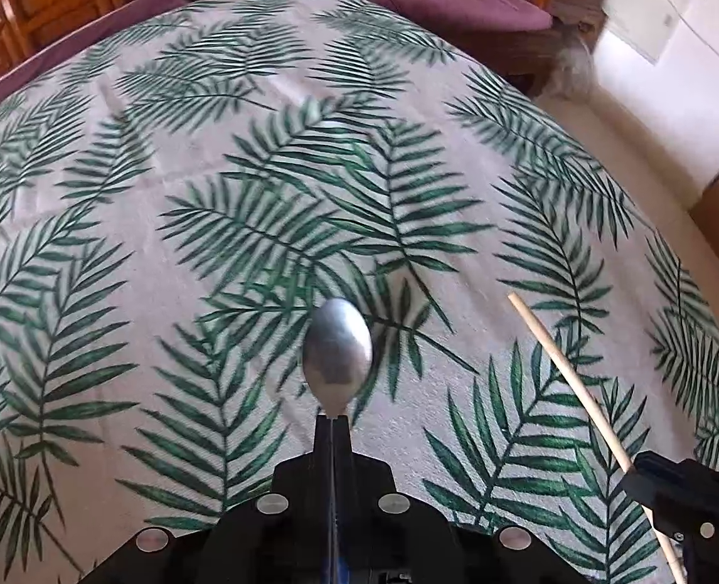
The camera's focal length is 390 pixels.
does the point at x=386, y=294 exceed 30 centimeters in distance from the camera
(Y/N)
N
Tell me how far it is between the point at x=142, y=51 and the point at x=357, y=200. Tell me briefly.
My estimate is 31.2 centimeters.
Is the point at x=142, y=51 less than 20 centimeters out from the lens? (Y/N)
N
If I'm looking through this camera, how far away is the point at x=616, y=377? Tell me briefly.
The camera is 17.4 centimeters from the point at x=616, y=377.
